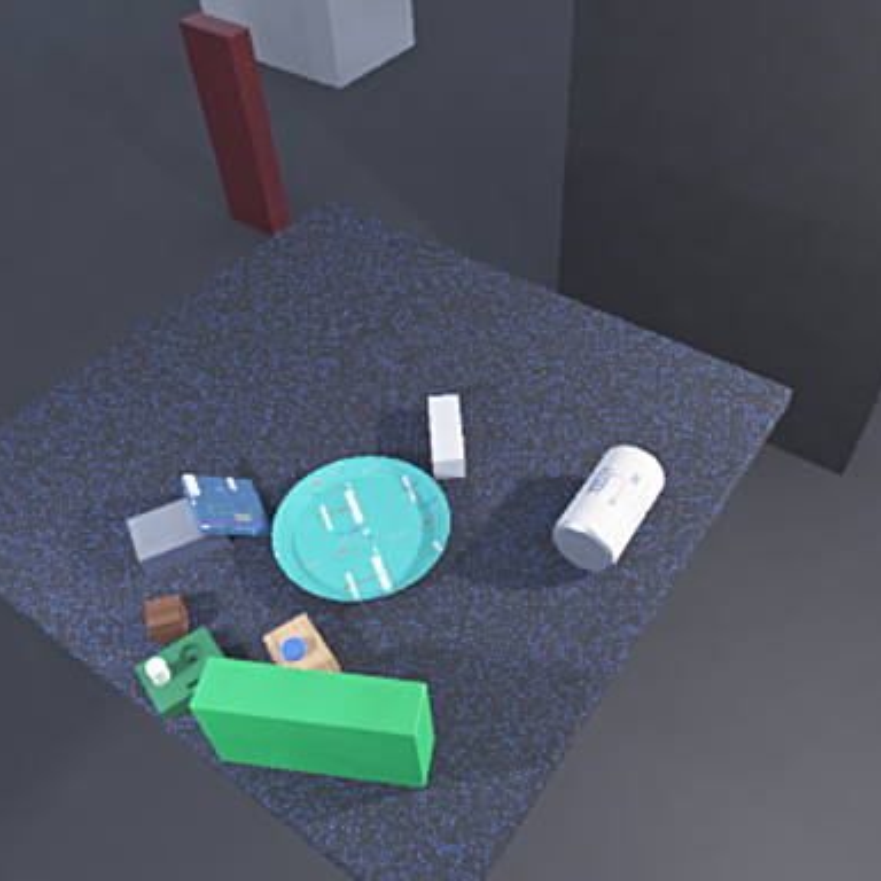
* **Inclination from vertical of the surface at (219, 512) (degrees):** 55
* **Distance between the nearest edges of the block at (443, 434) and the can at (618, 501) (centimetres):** 13
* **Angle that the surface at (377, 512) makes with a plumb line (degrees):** 90
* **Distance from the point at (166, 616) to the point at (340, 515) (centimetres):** 20
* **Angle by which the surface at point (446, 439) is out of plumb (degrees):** 90
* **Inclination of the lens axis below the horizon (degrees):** 48
